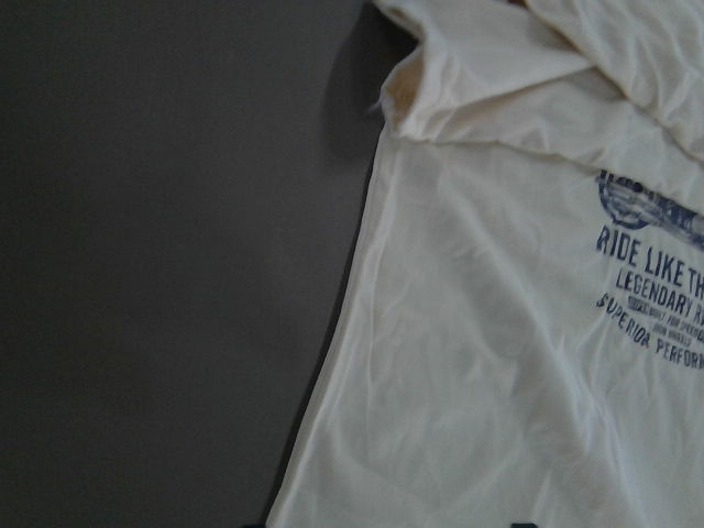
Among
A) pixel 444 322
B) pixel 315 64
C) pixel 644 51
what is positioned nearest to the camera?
pixel 315 64

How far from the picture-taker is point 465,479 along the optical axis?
25.7 centimetres

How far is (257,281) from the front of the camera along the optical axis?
0.22 metres

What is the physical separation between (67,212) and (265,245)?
76 mm

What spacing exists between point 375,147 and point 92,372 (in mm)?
152

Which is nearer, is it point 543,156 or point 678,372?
point 543,156

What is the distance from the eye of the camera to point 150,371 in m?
0.20

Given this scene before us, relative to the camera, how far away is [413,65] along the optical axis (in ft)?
0.79

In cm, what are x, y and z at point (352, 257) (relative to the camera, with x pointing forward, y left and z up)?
(23.6, 0.0, 0.4)

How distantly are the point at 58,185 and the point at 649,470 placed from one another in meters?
0.35

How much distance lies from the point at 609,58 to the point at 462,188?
124 mm

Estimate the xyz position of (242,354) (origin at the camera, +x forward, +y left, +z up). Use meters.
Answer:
(0.217, 0.047, -0.037)

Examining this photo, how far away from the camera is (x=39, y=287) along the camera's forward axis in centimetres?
18.7

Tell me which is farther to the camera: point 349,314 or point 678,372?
point 678,372

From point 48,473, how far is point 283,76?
18.3cm

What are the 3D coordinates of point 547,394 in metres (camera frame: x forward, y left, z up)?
(0.274, -0.104, -0.068)

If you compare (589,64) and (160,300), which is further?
(589,64)

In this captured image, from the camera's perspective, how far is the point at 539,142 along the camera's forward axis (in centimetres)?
27.5

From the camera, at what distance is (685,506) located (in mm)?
320

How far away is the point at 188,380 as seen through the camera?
208mm

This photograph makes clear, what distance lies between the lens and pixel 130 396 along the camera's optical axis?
0.20 m

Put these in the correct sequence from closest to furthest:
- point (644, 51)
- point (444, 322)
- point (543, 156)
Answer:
point (444, 322) → point (543, 156) → point (644, 51)

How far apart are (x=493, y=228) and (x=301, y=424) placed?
5.36 inches
